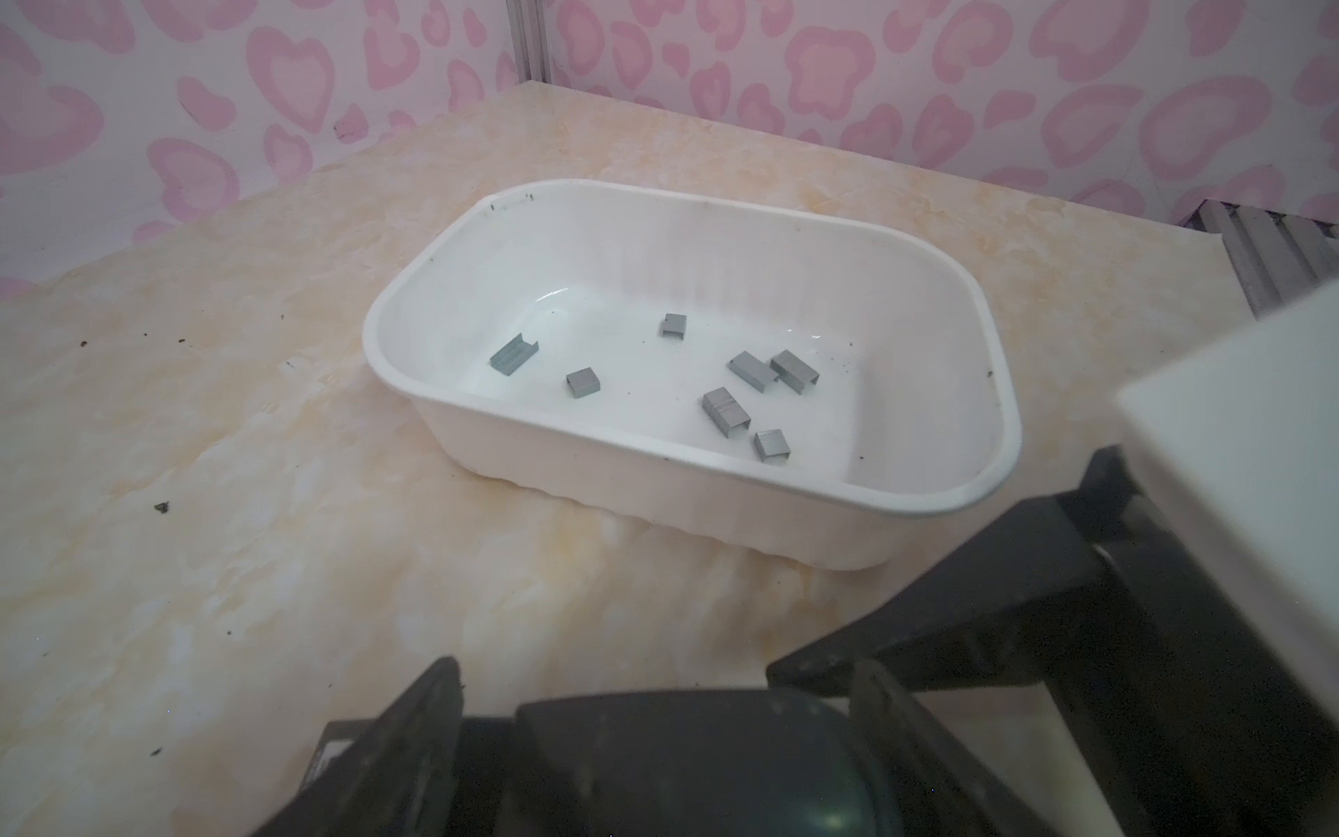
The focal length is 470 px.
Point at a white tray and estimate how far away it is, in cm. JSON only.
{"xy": [1006, 434], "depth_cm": 15.2}
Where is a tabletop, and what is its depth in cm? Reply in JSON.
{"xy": [217, 508], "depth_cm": 20.7}
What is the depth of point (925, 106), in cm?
46.7
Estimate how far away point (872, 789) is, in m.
0.071
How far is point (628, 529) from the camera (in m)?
0.201
